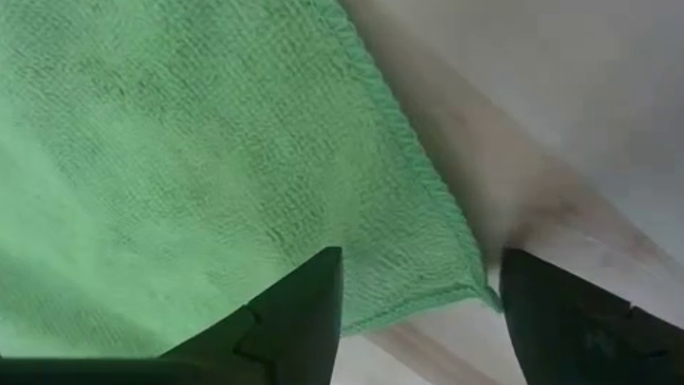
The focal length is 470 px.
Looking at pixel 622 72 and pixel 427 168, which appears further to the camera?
pixel 427 168

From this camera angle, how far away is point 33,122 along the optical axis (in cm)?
13.4

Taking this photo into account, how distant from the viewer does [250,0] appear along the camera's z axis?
8.9cm

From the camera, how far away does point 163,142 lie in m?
0.121

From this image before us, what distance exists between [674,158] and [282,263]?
9.7 cm

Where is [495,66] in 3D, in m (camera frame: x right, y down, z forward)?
(0.027, -0.022, 0.080)

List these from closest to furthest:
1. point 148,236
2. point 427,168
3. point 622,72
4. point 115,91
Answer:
point 622,72
point 427,168
point 115,91
point 148,236

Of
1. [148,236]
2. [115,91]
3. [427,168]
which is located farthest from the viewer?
[148,236]

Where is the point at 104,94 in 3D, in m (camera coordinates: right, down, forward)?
(-0.058, -0.024, 0.119)

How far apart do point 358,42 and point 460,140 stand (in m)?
0.028

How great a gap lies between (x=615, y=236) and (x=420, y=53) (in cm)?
5.5

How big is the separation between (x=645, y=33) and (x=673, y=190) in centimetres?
3.1

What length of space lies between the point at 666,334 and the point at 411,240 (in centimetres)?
5.7

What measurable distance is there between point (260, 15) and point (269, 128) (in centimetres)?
2.6

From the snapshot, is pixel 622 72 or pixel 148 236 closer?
pixel 622 72

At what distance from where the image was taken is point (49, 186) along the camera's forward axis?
15.0cm

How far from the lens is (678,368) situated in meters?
0.052

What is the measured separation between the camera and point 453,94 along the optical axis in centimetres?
8.6

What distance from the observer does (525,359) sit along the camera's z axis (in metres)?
0.090

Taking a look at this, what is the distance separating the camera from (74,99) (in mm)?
123

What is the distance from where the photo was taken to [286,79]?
0.317 feet

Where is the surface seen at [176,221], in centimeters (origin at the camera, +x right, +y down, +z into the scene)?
(-4.7, 0.8, 13.7)

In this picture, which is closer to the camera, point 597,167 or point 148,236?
point 597,167
